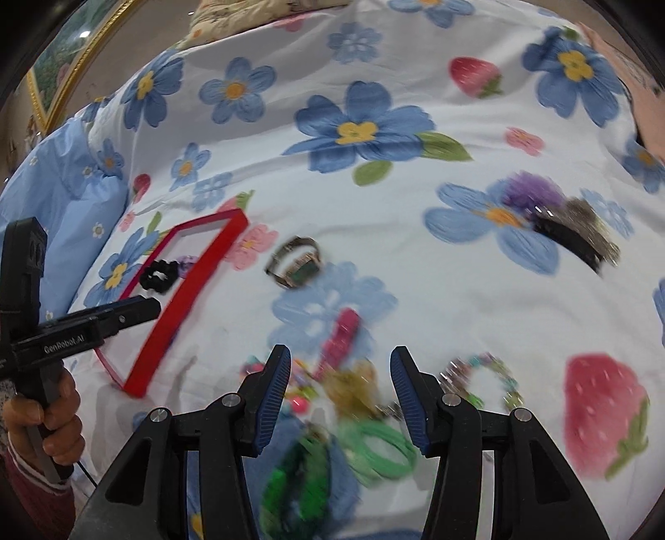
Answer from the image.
Edge to edge, the watch spans six centimetres.
As the crow flies, the watch located at x=306, y=267 to the black scrunchie located at x=153, y=282 is twenty-eight centimetres.
